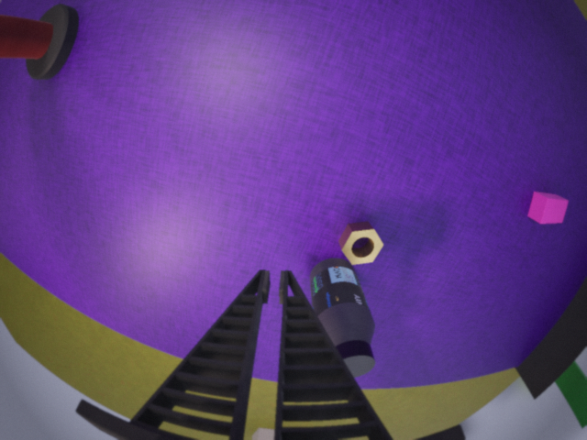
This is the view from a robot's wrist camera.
Give the fingertip-relative position of the block, gripper frame.
A) left by 32 centimeters, down by 2 centimeters and forward by 7 centimeters
B) right by 32 centimeters, up by 2 centimeters and forward by 7 centimeters
C) right by 32 centimeters, down by 2 centimeters and forward by 7 centimeters
D) left by 32 centimeters, up by 2 centimeters and forward by 7 centimeters
=> B
The nut: still ahead of the fingertips after they advance 20 centimeters in the direction they face?
A) Yes
B) No
=> B
left or right of the gripper, point (431,145)?
A) right
B) left
=> A
How far across, left or right, is the bottle from the jaws?
A) left by 4 centimeters
B) right by 4 centimeters
=> B
sideways + vertical offset from gripper axis to point (177,353)
A) right by 16 centimeters and up by 22 centimeters
B) left by 16 centimeters and up by 22 centimeters
C) left by 16 centimeters and down by 22 centimeters
D) right by 16 centimeters and down by 22 centimeters
=> C
how far is the nut off the gripper centerline, left or right?
A) left by 7 centimeters
B) right by 7 centimeters
=> B
how far away is the bottle from the camera in this shot
A) 100 centimeters
B) 53 centimeters
C) 29 centimeters
D) 15 centimeters
=> D
How far from the camera would you say point (431,145) is?
A) 8 centimeters
B) 18 centimeters
C) 12 centimeters
D) 26 centimeters
=> B
